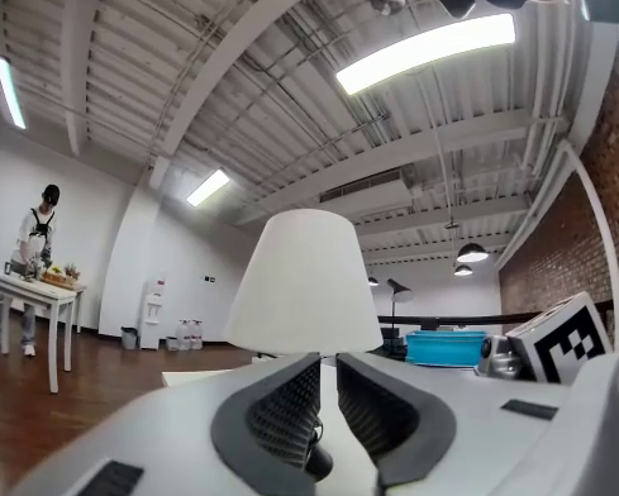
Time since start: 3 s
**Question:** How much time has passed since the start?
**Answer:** 3 seconds have passed since the start.

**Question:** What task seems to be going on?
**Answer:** The gripper seems to be reaching for or handling a lamp with a white shade.

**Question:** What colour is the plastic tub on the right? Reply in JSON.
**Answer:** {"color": "blue"}

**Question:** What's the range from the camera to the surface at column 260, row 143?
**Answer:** around 2.21 meters

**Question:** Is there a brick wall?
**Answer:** Yes, on the right.

